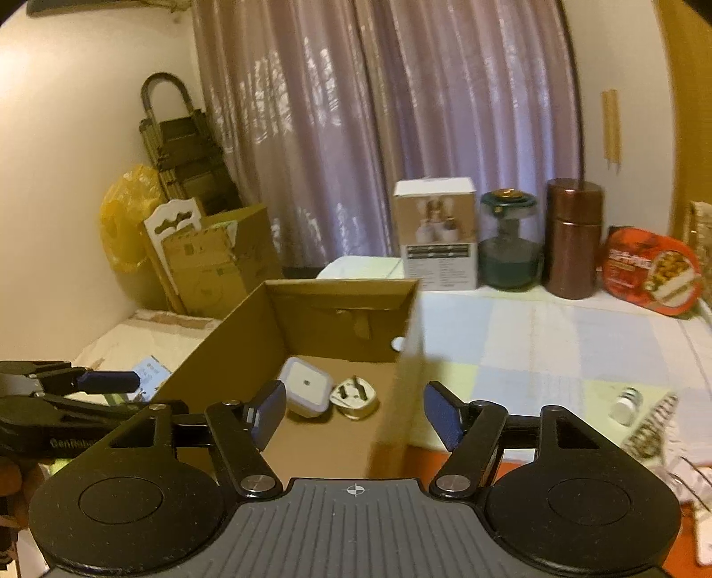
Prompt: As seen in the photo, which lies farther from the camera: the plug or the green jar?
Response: The green jar

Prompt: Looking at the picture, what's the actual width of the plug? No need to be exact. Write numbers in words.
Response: Fifty-three millimetres

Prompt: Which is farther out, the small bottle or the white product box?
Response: The white product box

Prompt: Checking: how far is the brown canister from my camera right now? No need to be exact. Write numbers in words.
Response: Four hundred fifty millimetres

